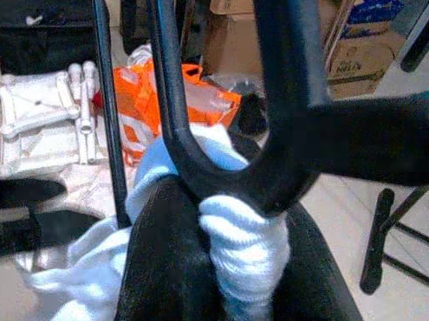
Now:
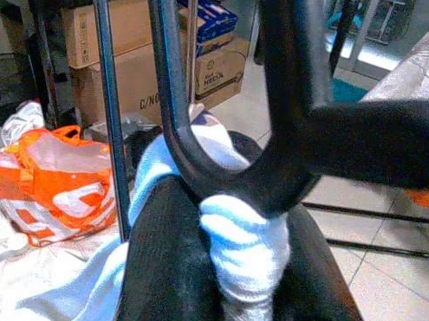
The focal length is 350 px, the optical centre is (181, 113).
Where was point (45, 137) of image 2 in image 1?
hidden
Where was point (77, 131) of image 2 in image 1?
[198, 72]
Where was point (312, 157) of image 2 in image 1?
on the gripper
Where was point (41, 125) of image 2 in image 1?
hidden
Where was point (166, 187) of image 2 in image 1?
on the gripper
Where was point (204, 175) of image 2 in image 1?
on the gripper
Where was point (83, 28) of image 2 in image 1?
out of view
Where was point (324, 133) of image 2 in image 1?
on the gripper
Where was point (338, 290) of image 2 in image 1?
on the gripper
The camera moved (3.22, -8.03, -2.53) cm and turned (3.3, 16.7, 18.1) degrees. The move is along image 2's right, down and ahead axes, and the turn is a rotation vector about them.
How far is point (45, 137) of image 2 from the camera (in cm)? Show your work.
Same point in image 1: hidden, so can't triangulate
Depth ≈ 99.7 cm
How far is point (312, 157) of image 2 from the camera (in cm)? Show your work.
Same point in image 1: it moves with the camera, so can't triangulate
Depth ≈ 5.0 cm
